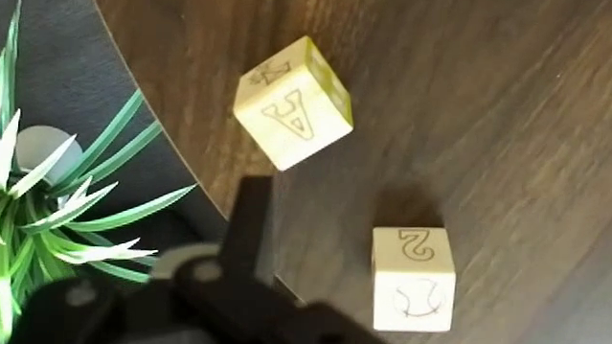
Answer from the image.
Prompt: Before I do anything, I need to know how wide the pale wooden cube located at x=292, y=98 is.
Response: About 0.037 meters, judging by the image.

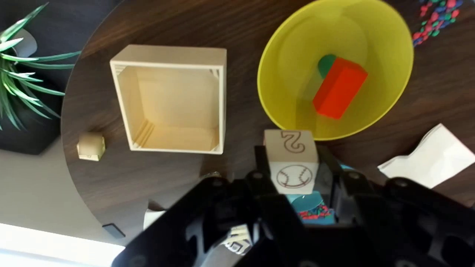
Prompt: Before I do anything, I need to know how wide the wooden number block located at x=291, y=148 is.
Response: About 0.028 meters, judging by the image.

